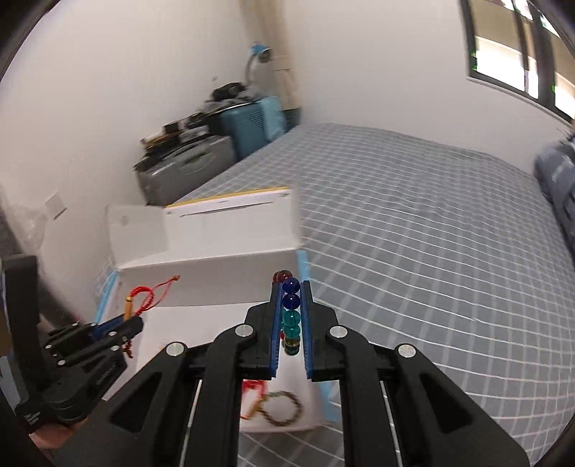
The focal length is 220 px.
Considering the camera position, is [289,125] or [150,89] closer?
[150,89]

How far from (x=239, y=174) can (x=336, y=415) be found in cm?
85.6

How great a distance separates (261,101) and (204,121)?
32.8 cm

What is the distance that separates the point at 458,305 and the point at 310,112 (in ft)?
4.172

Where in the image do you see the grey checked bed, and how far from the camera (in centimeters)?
(413,223), 53.6 centimeters

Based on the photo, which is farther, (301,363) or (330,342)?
(301,363)

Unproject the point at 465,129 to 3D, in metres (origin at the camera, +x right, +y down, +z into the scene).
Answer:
(0.845, -0.516, 0.751)

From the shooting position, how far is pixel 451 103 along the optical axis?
723mm

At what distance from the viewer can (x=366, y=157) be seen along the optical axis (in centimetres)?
87.0

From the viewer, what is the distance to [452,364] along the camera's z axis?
23.5cm

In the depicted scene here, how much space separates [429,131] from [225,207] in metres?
1.034

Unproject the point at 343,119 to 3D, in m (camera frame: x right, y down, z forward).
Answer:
(0.281, -0.657, 1.124)

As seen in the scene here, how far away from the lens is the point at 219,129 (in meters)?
0.980

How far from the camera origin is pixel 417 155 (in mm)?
832

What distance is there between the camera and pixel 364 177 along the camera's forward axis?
0.757 m

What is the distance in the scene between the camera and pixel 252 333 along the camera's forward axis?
0.075m

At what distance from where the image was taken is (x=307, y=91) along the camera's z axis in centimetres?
112.2

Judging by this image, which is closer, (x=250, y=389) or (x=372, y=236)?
(x=250, y=389)
